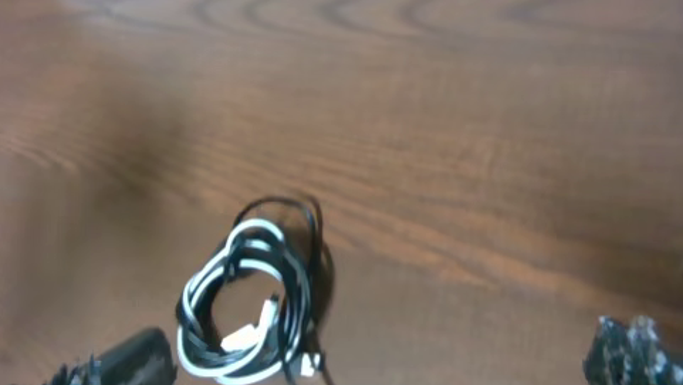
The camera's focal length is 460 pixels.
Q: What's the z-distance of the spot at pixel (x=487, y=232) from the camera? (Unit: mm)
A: 310 millimetres
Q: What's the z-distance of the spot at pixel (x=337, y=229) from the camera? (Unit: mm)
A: 358 millimetres
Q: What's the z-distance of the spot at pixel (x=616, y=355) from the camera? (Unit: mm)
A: 84 millimetres
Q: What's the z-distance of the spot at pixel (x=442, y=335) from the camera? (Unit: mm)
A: 289 millimetres
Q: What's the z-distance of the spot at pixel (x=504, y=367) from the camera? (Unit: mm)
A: 267 millimetres
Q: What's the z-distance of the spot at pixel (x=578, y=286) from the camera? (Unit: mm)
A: 272 millimetres
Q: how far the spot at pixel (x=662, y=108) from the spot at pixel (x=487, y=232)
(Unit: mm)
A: 148 millimetres
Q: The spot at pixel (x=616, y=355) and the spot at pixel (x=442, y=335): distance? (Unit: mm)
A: 214 millimetres
